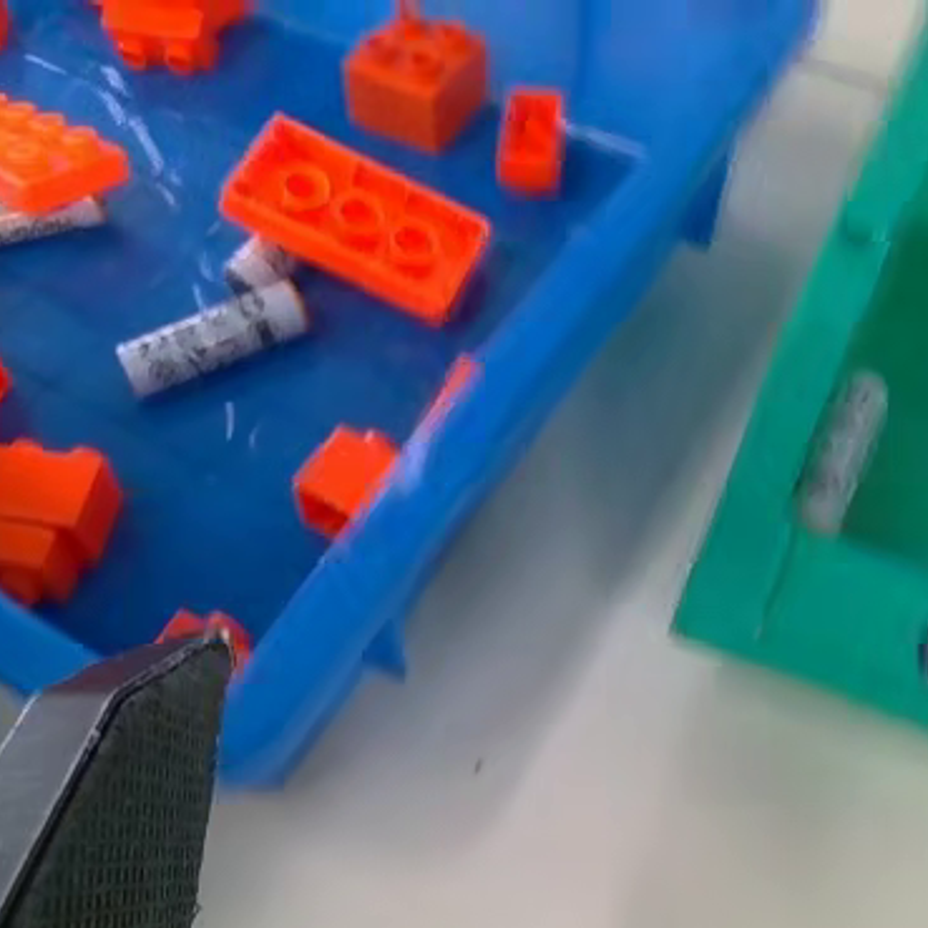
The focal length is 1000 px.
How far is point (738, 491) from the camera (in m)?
0.178
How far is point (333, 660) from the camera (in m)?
0.162
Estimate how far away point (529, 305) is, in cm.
19.1
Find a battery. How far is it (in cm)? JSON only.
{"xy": [184, 350], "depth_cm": 24.5}
